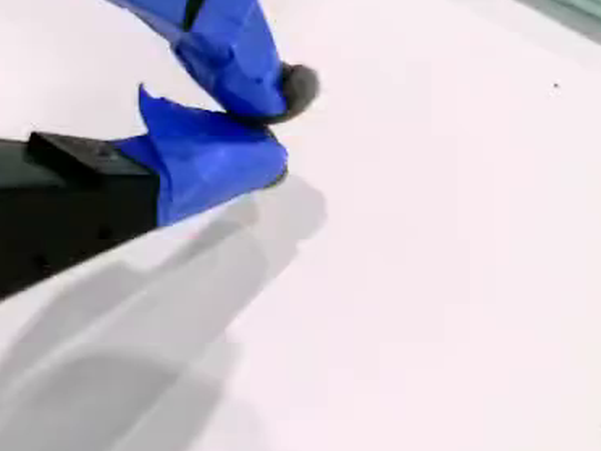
The range from the camera to the surface at (336, 341) is 11.8 centimeters.
Measured from the camera, the closer of the surface at (480, 314) and the surface at (50, 52) is the surface at (480, 314).
The estimated depth of the surface at (94, 34) from the camera is 17.3 centimeters.
